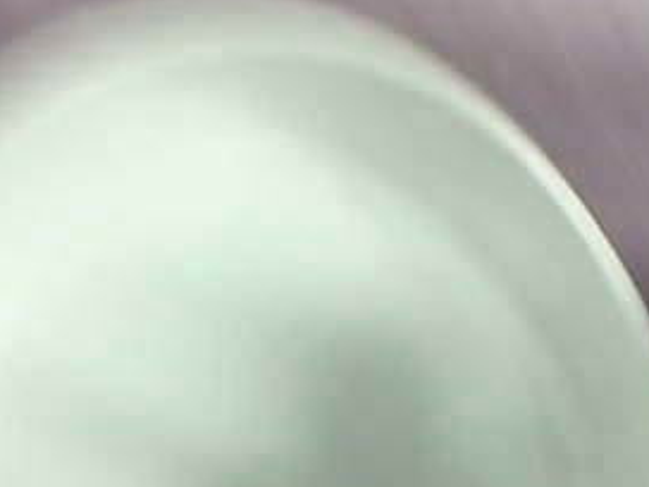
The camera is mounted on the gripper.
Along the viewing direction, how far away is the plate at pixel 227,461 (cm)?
approximately 22.3 cm
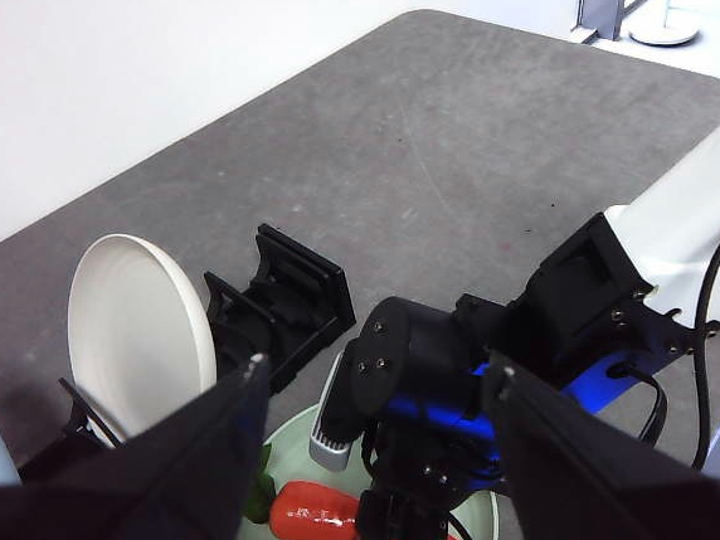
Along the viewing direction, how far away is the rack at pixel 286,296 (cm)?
approximately 58.1 cm
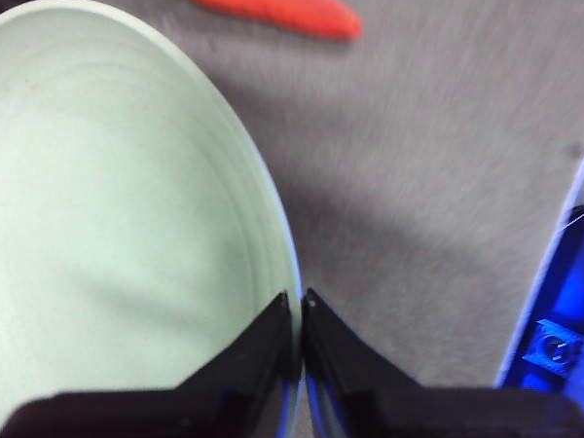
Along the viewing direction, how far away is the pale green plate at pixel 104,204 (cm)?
approximately 16.9 cm
